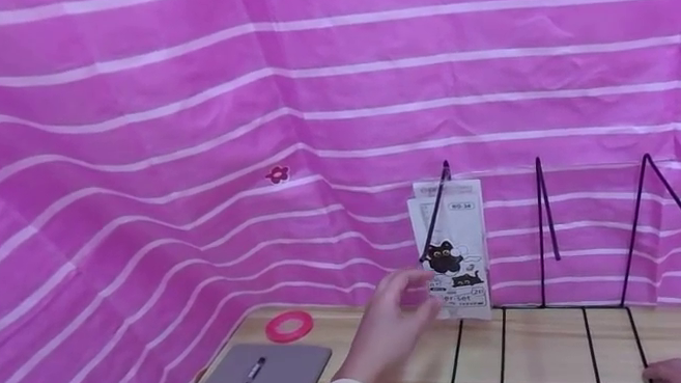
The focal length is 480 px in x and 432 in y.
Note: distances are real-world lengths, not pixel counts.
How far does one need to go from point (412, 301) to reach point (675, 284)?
0.377 meters

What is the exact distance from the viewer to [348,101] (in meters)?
0.594

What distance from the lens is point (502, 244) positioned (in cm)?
64.1

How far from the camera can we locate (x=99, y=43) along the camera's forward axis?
0.515 metres

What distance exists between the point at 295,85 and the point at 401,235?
0.766 ft

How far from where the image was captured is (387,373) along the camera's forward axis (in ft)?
1.629

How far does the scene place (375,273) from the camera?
73.4cm

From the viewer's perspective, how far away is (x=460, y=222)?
0.548 m

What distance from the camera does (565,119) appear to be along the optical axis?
0.532 metres

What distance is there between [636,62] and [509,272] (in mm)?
348

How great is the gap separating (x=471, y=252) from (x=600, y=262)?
21.0cm

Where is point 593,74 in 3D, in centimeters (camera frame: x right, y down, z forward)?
(27.1, -14.5, 50.0)

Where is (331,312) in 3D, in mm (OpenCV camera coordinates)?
(-16, 210, 774)

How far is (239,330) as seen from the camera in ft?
2.549

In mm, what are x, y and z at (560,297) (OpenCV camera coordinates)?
(323, 172, 659)

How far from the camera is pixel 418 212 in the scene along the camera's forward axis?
0.548 m
